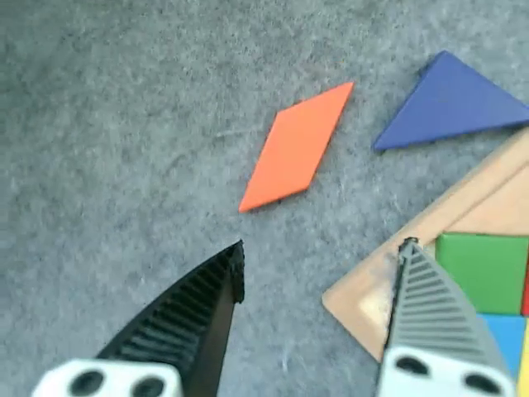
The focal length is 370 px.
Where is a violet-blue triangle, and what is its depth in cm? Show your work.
Location: (453, 102)
Edge pixels: (437, 55), (452, 136)
Apparent size = √((452 − 437)² + (136 − 55)²) = 82 px
Physical size ≈ 3.3 cm
Depth = focal length × physical size / apparent size = 370 × 3.3 / 82 = 14.9 cm
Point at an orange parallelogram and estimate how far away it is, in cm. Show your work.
Location: (298, 145)
Edge pixels: (268, 134), (321, 158)
Apparent size = √((321 − 268)² + (158 − 134)²) = 58 px
Physical size ≈ 2.5 cm
Depth = focal length × physical size / apparent size = 370 × 2.5 / 58 = 15.9 cm
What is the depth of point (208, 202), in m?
0.182
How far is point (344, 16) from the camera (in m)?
0.160
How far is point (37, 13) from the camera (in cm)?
18.0
